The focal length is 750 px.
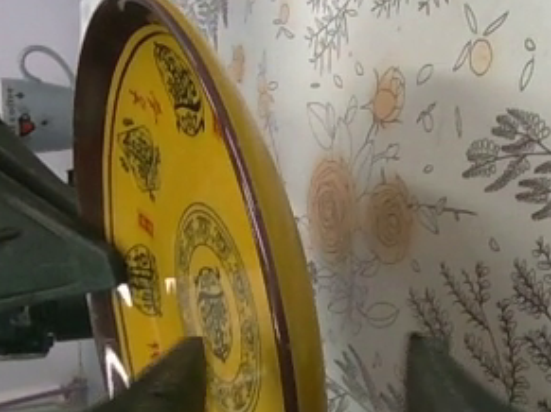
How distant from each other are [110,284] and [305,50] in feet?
0.40

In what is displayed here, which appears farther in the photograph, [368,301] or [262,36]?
[262,36]

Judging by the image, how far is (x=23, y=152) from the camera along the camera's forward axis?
260 millimetres

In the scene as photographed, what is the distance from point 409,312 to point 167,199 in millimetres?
81

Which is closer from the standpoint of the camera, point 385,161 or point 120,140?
point 120,140

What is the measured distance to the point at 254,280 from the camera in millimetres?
164

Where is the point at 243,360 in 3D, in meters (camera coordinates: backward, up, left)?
(-0.179, -0.037, 0.008)

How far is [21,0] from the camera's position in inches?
32.26

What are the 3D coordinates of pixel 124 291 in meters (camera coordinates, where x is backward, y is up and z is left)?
(-0.239, -0.028, 0.048)

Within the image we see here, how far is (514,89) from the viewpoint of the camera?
18.1cm

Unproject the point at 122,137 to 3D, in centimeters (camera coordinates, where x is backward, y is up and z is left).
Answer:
(-21.3, 1.9, 4.3)

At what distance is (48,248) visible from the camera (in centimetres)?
23.6

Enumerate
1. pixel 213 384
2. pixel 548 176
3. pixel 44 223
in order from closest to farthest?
pixel 548 176
pixel 213 384
pixel 44 223

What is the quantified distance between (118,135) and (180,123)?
0.04 metres

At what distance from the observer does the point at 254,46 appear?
0.34 meters

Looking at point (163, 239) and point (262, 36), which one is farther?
point (262, 36)

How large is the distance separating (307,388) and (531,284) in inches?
3.37

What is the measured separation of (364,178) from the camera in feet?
0.82

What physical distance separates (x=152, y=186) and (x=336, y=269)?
87 mm

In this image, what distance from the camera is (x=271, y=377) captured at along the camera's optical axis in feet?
0.53

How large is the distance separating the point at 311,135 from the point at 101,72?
10.4 cm

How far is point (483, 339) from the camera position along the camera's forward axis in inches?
7.60

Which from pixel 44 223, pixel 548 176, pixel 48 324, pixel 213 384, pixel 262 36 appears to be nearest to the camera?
pixel 548 176
